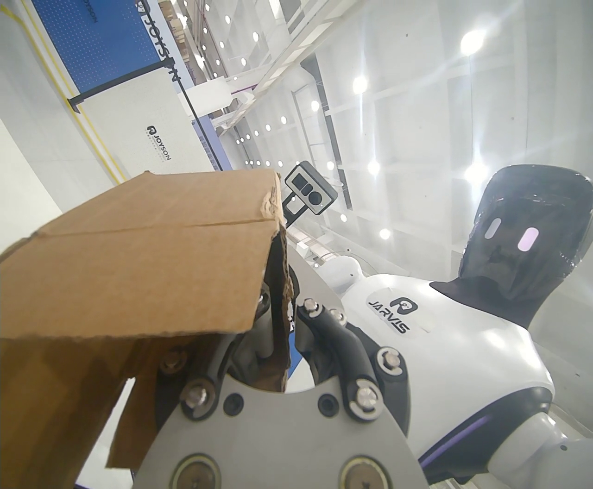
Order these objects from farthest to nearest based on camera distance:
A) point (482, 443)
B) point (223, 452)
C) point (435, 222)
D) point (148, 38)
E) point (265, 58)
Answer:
point (265, 58) > point (435, 222) > point (148, 38) > point (482, 443) > point (223, 452)

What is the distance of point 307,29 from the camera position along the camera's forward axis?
3.84 metres

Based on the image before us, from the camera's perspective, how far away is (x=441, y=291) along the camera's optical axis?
13.10 inches

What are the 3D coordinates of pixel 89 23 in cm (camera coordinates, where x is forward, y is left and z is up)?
(191.3, 195.2, 226.5)

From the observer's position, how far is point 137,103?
2316 millimetres

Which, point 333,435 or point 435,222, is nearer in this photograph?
point 333,435

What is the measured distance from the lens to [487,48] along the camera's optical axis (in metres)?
2.48

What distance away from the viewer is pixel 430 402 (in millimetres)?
231

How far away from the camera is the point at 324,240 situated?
713.8 centimetres

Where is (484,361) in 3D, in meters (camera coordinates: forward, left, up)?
(0.237, -0.230, -0.129)

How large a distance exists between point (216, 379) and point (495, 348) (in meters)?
0.34

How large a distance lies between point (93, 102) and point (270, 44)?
4352 mm

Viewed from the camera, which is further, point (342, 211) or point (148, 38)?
point (342, 211)

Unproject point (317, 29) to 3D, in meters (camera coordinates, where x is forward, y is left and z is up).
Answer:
(3.886, -0.635, 4.074)

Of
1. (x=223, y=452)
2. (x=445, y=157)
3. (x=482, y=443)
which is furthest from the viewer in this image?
(x=445, y=157)

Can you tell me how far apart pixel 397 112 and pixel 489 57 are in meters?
1.50

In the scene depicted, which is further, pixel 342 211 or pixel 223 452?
pixel 342 211

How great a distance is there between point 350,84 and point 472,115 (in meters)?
2.38

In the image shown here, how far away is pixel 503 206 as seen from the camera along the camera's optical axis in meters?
0.34

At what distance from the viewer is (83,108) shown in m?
2.20

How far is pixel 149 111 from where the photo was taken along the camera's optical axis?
2.37 meters

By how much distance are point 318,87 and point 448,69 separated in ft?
9.43

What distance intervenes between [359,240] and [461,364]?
648.7cm
